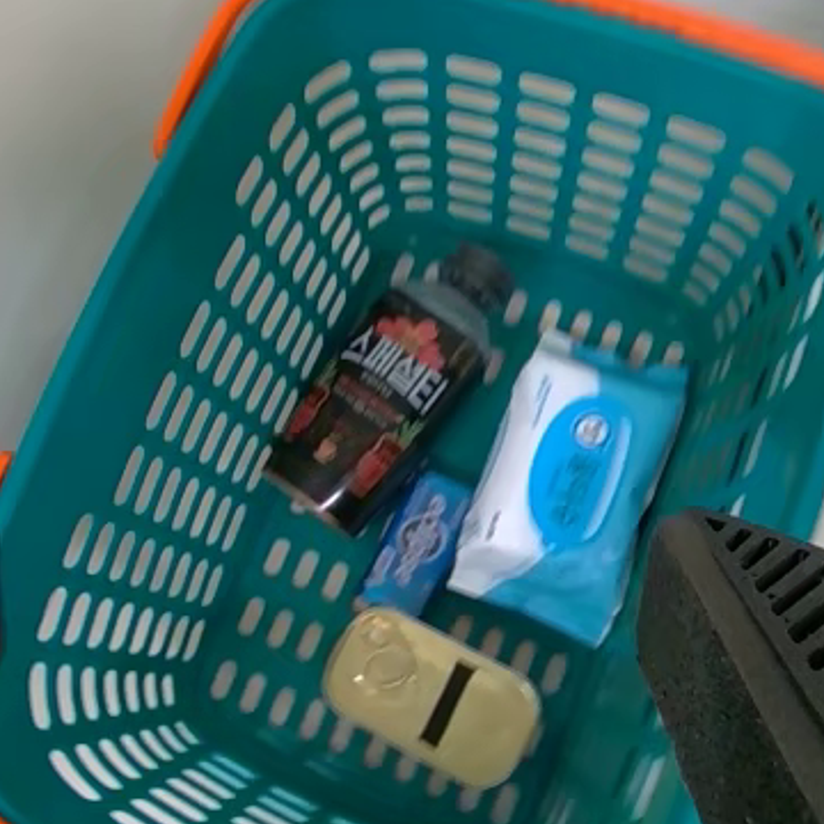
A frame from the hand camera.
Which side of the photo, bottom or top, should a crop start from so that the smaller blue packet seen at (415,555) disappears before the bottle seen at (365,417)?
Bottom

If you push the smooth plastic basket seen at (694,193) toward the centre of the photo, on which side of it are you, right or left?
Right

